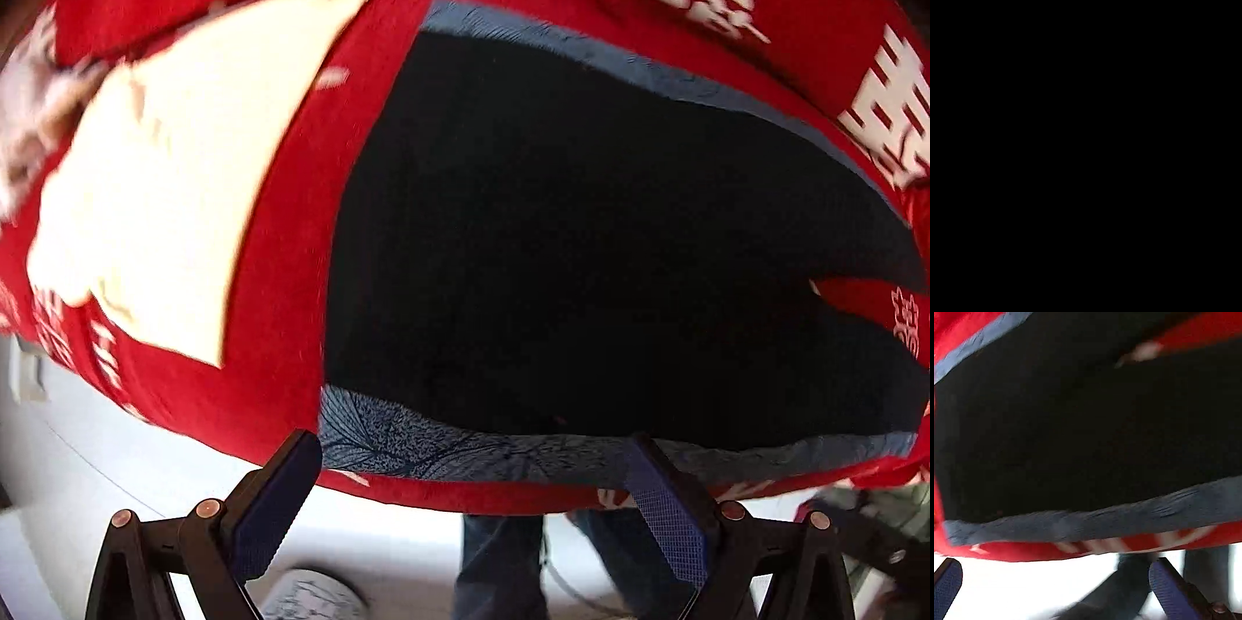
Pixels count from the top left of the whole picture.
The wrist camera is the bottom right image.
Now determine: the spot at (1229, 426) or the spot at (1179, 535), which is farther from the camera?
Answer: spot at (1179, 535)
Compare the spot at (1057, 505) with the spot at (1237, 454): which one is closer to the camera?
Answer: spot at (1237, 454)
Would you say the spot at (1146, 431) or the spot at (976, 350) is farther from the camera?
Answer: spot at (976, 350)
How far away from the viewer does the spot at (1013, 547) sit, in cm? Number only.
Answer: 32
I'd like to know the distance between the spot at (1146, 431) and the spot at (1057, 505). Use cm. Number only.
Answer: 12
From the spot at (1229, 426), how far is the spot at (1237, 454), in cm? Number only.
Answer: 2
